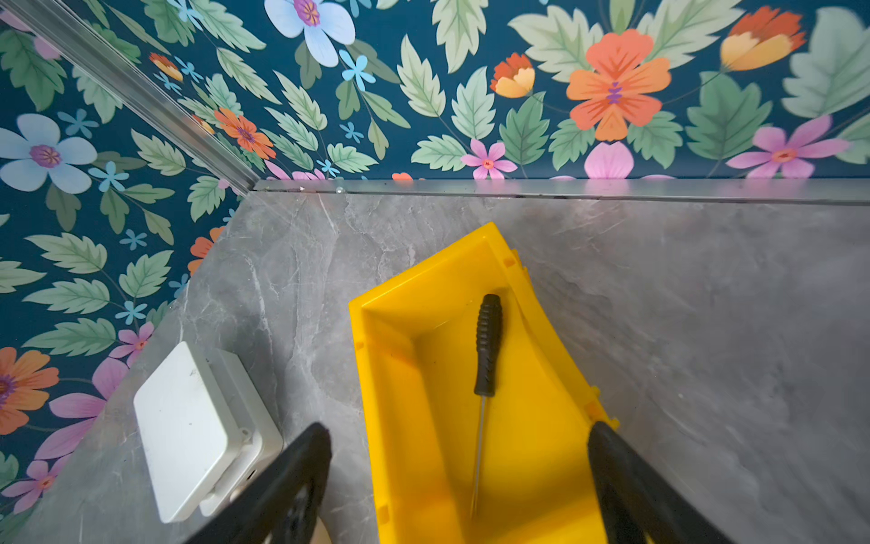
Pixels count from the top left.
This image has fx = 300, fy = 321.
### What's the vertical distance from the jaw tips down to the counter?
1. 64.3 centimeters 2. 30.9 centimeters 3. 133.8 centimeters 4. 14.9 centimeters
4

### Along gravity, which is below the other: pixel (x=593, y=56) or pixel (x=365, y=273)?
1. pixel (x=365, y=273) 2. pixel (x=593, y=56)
1

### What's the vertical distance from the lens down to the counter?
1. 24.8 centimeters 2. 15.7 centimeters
1

